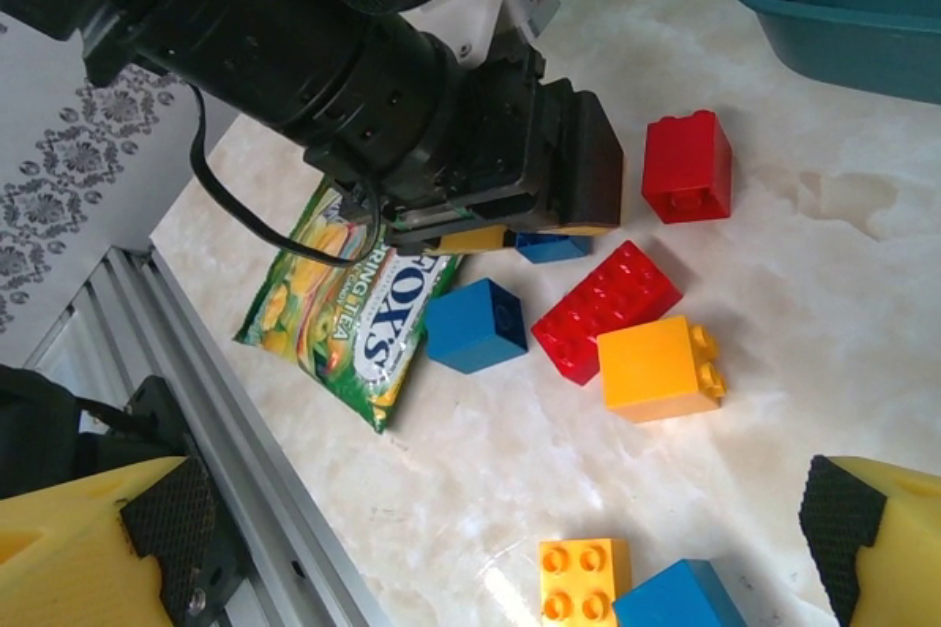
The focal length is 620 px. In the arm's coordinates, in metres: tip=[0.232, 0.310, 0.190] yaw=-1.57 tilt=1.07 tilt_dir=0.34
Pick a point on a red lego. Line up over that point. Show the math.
Red lego: at (626, 294)
Spot straight below the gripper: (766, 557)
Gap right in the image ≈ -0.034 m
Gap up in the image ≈ 0.107 m
Image right, in the arm's axes = (cos(yaw), sin(yaw)) = (cos(-1.57), sin(-1.57)) = (0.001, -1.000)
Image up, in the arm's axes = (-sin(yaw), cos(yaw)) = (1.000, 0.001)
Move = gap right × image right + gap up × image up = -0.034 × (0.001, -1.000) + 0.107 × (1.000, 0.001) = (0.107, 0.034) m
New position = tip + move = (0.232, 0.310) + (0.107, 0.034) = (0.339, 0.344) m
Length of the move = √(0.107² + 0.034²) = 0.112 m
Lined up before moving (within 0.02 m)? 0.112 ≥ 0.02, so no
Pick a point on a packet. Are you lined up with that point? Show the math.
Packet: at (349, 326)
Spot straight below the gripper: (766, 557)
Gap right in the image ≈ -0.195 m
Gap up in the image ≈ 0.126 m
Image right, in the arm's axes = (cos(yaw), sin(yaw)) = (cos(-1.57), sin(-1.57)) = (0.001, -1.000)
Image up, in the arm's axes = (-sin(yaw), cos(yaw)) = (1.000, 0.001)
Move = gap right × image right + gap up × image up = -0.195 × (0.001, -1.000) + 0.126 × (1.000, 0.001) = (0.126, 0.195) m
New position = tip + move = (0.232, 0.310) + (0.126, 0.195) = (0.358, 0.505) m
Length of the move = √(0.126² + 0.195²) = 0.232 m
Lined up (within 0.02 m)? 0.232 ≥ 0.02, so no
